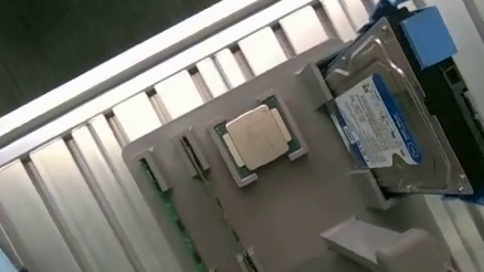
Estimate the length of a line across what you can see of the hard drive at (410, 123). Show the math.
Physical size: about 10.4 cm
Opposite edges: (368, 23), (440, 194)
Size in pixels = sqrt((440 - 368)^2 + (194 - 23)^2) = 186 px
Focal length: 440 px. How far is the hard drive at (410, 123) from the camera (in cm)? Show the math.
Depth = focal length * physical size / size in pixels = 440 * 10.4 / 186 = 24.6 cm
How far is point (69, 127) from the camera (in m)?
0.36
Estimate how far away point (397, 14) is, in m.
0.22
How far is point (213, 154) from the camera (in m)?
0.36
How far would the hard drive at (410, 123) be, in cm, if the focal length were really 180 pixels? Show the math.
Depth = focal length * physical size / size in pixels = 180 * 10.4 / 186 = 10.1 cm
